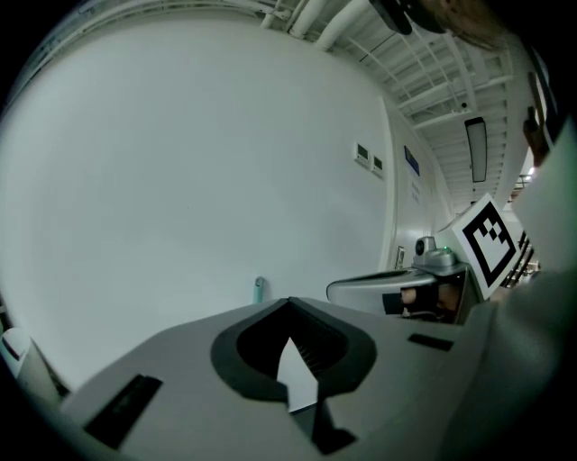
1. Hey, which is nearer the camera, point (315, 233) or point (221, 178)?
Point (221, 178)
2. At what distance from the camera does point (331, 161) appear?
44.1 centimeters
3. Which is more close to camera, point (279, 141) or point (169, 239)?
Point (169, 239)
